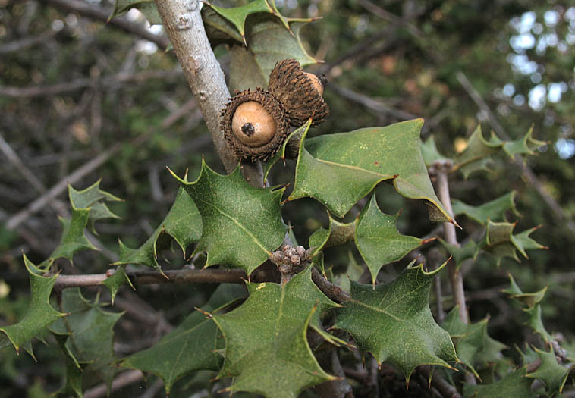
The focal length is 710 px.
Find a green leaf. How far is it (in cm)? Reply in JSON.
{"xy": [364, 166], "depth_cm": 16.6}
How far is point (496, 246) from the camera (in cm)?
22.4
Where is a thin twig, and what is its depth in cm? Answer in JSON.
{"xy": [158, 278], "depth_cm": 19.2}
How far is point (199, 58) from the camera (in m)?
0.180
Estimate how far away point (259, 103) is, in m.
0.176
